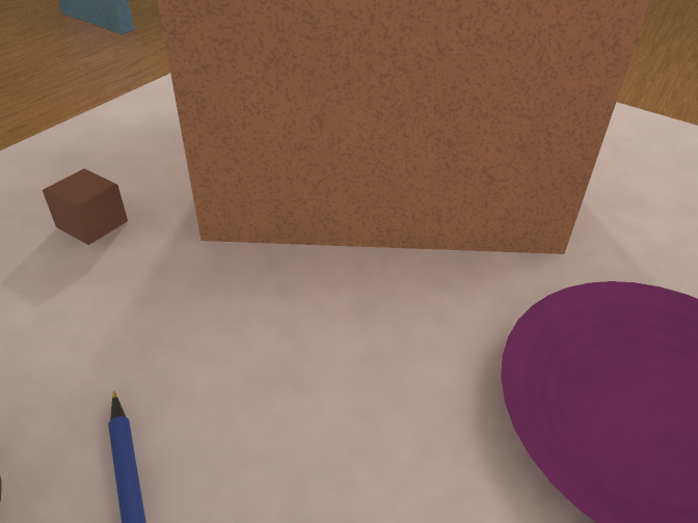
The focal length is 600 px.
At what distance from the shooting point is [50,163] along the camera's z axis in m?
0.576

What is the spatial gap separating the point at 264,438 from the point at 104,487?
0.288 ft

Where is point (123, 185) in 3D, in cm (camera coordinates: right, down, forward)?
(-19.9, -6.8, 55.3)

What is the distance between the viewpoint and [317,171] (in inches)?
17.71

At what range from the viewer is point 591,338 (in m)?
0.416

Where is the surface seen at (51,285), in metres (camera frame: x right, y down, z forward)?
(-0.215, 0.018, 0.456)

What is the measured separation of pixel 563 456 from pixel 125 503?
240 mm

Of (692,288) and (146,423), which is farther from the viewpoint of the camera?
(692,288)

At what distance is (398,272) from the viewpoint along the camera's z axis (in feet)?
1.556

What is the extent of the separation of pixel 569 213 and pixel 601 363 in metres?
0.126

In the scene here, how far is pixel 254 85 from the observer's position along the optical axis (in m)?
0.407

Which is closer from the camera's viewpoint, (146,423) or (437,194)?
(146,423)

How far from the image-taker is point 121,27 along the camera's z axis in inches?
101.10

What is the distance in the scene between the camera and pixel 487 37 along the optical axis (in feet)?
1.241

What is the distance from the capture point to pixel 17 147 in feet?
1.948

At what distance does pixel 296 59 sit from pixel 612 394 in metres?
0.300

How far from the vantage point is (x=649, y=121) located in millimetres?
676

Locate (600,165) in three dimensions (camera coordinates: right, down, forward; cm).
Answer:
(25.9, -9.9, 60.2)

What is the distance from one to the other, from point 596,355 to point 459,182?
0.523ft

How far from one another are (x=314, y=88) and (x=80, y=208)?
0.664ft
